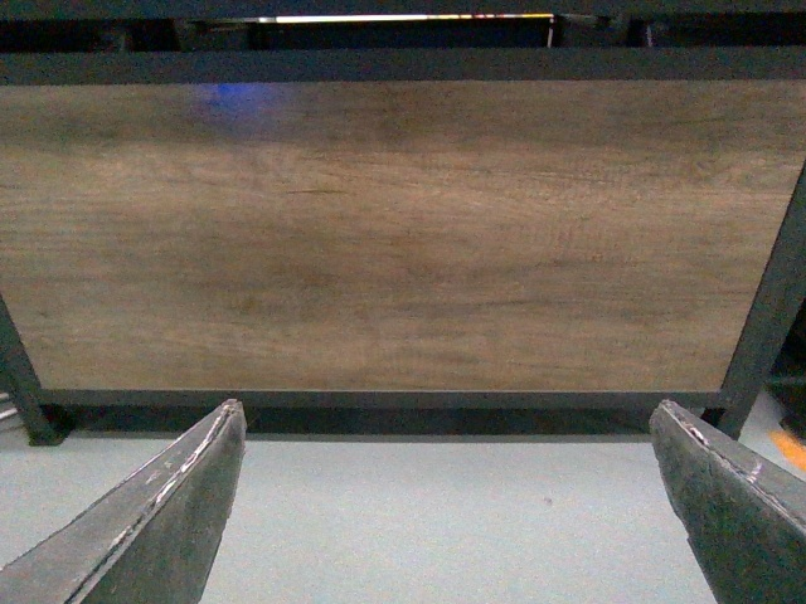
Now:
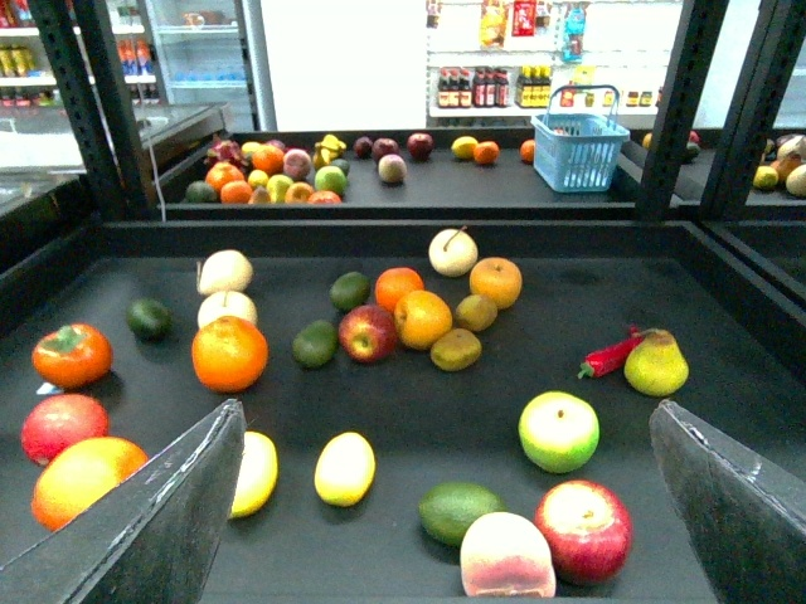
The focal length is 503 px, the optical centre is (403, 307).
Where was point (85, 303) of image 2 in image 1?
hidden
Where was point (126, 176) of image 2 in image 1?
hidden
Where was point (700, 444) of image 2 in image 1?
on the gripper
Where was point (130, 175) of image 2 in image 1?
hidden
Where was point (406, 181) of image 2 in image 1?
hidden
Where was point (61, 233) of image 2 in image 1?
hidden
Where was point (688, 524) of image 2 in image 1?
on the gripper
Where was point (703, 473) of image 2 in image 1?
on the gripper
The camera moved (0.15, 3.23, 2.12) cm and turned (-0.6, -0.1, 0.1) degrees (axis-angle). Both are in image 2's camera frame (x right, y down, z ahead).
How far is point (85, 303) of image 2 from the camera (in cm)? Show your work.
Match in image 1: hidden, so can't triangulate
Estimated depth ≈ 86.0 cm
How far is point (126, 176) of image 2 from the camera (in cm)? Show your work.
Match in image 1: hidden, so can't triangulate
Estimated depth ≈ 97.5 cm
